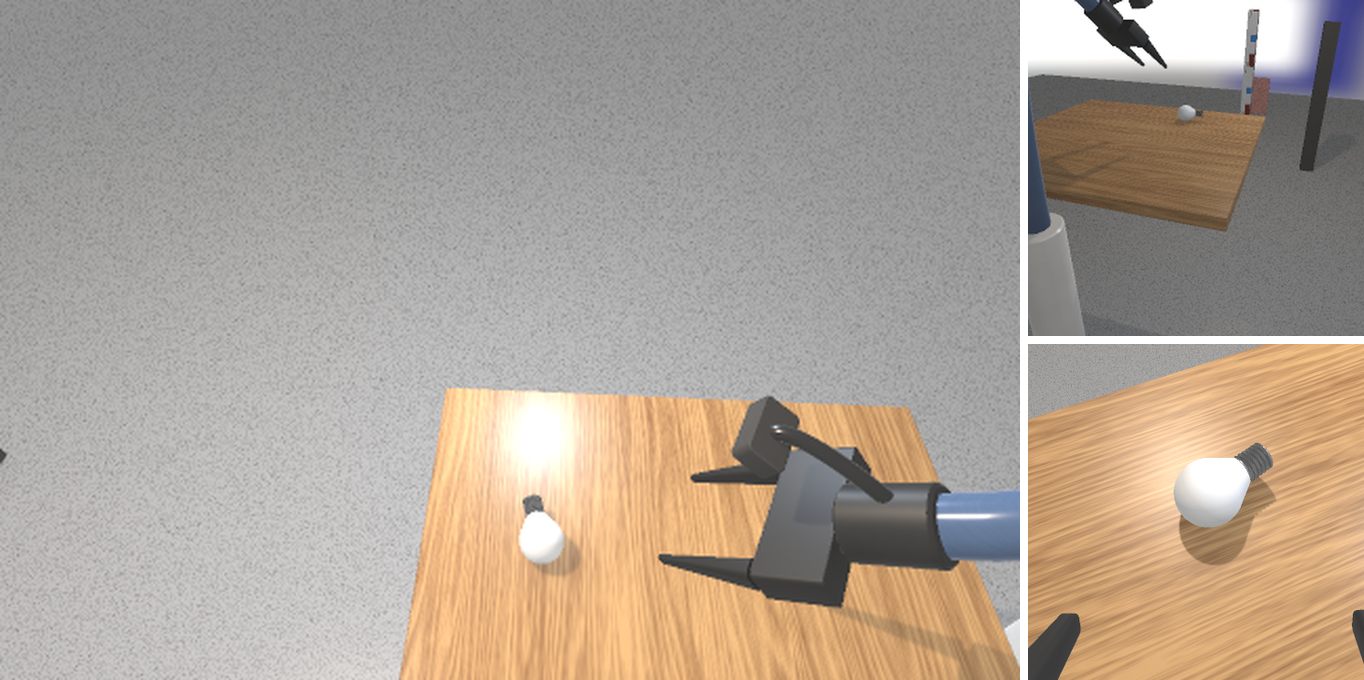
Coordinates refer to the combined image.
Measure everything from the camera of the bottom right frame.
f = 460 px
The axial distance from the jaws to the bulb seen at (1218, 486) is 20 centimetres.
